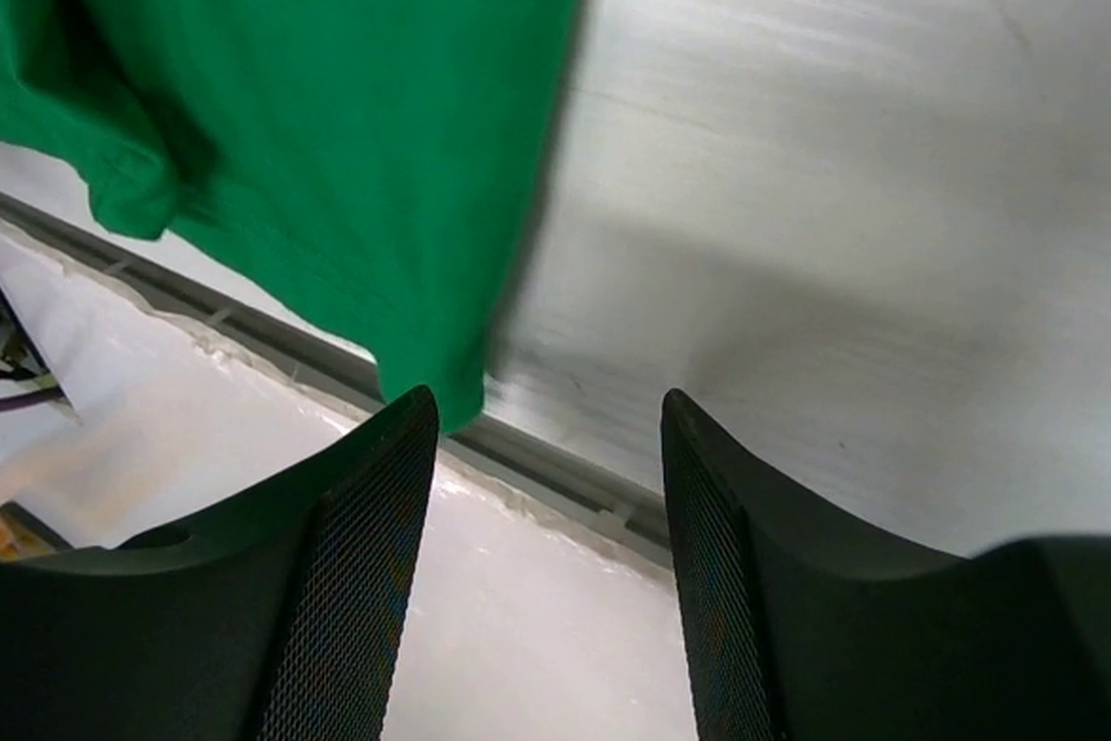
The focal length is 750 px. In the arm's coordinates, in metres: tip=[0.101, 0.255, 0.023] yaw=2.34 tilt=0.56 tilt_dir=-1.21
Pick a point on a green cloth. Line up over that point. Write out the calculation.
Green cloth: at (289, 59)
Where the gripper would land: (583, 359)
Offset right in the image: about -0.063 m
Offset up in the image: about 0.056 m
Image right, in the arm's axes = (cos(yaw), sin(yaw)) = (cos(2.34), sin(2.34)) = (-0.696, 0.718)
Image up, in the arm's axes = (-sin(yaw), cos(yaw)) = (-0.718, -0.696)
Move = offset right * image right + offset up * image up = -0.063 * (-0.696, 0.718) + 0.056 * (-0.718, -0.696) = (0.004, -0.084) m
New position = tip + move = (0.101, 0.255) + (0.004, -0.084) = (0.105, 0.171) m
Distance to move = sqrt(0.004^2 + (-0.084)^2) = 0.084 m
Lined up before moving (within 0.02 m)? 0.084 >= 0.02, so no
